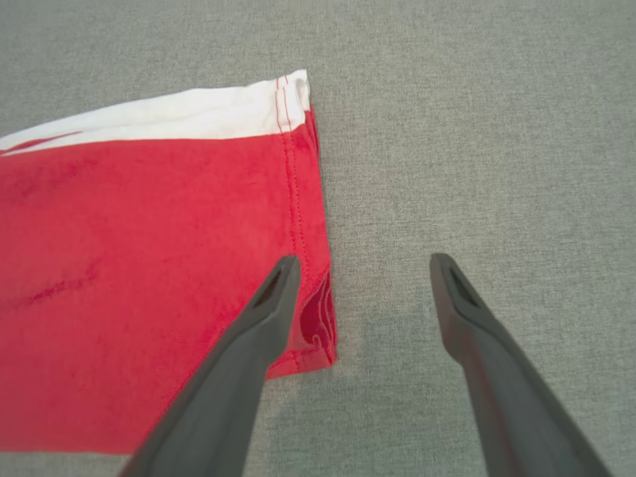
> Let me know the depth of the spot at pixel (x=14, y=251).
Around 17.7 centimetres.
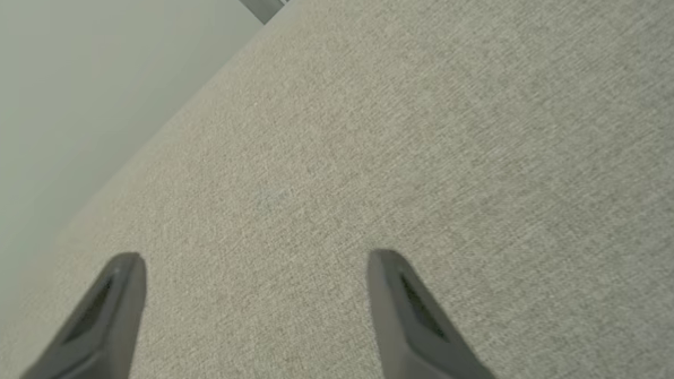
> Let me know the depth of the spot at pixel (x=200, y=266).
Around 29.1 centimetres.
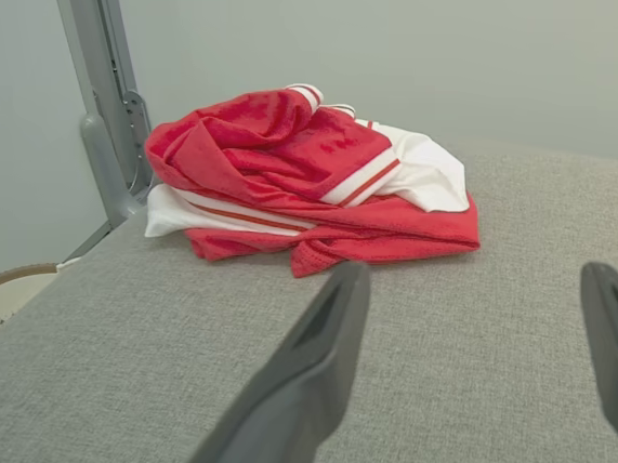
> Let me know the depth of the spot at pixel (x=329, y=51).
Around 83.1 centimetres.
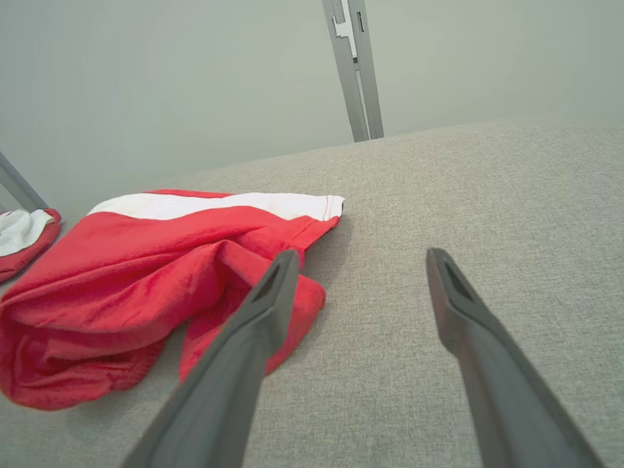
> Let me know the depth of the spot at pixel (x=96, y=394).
Around 21.5 centimetres.
